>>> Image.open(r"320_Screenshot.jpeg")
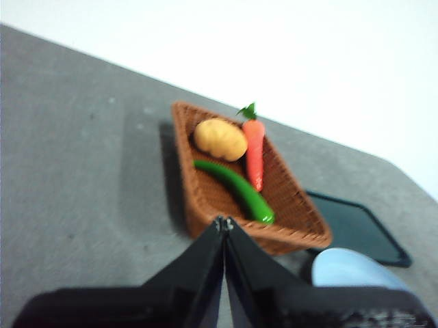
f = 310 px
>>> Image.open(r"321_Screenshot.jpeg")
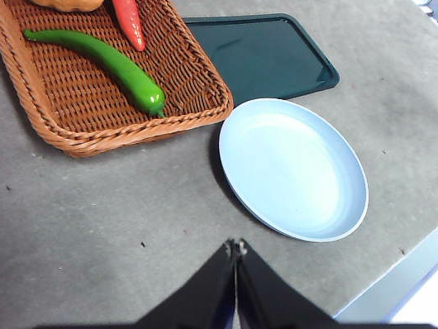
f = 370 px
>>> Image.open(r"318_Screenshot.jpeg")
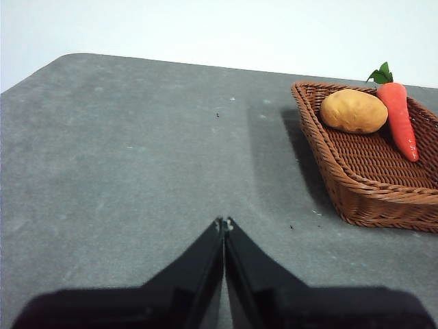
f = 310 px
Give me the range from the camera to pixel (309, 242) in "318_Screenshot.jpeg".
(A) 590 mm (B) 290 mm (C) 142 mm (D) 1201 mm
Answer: B
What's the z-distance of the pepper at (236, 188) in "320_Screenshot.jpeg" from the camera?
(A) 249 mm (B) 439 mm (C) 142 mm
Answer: B
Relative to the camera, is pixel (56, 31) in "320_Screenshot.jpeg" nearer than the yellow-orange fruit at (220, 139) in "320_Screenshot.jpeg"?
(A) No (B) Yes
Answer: A
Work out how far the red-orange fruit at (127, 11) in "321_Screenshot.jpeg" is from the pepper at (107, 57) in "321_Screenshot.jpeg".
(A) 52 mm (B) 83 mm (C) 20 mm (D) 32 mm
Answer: B
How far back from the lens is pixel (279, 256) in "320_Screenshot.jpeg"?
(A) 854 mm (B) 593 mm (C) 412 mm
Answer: C
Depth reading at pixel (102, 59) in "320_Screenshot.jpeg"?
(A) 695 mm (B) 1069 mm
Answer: A
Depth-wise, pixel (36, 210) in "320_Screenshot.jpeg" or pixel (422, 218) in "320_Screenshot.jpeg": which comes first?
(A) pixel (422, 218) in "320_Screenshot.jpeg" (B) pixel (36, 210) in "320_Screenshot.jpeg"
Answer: B
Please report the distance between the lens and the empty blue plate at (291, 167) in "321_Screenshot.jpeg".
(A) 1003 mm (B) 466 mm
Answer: B
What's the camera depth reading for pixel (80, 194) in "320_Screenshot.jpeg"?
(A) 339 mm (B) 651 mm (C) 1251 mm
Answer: A
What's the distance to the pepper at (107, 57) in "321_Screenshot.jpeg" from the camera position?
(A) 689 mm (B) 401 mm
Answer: B
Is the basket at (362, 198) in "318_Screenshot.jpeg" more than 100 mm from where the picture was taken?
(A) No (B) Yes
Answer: B
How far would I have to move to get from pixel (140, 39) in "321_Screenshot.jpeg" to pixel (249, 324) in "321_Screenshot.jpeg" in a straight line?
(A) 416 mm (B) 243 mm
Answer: A
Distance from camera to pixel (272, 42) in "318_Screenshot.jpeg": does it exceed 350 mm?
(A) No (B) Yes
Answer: B
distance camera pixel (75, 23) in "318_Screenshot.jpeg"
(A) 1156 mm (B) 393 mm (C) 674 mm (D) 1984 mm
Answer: C
